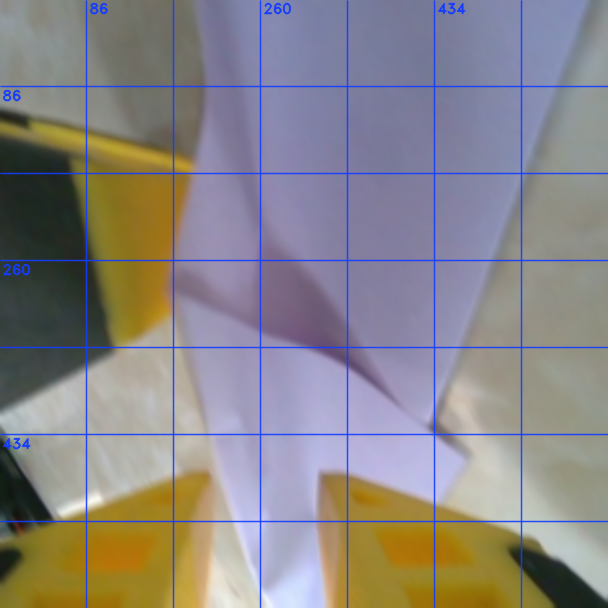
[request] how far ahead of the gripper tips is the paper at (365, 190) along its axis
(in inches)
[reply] 1.6 inches
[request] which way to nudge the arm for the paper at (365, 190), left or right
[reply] right
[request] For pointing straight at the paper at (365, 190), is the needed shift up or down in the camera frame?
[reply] up
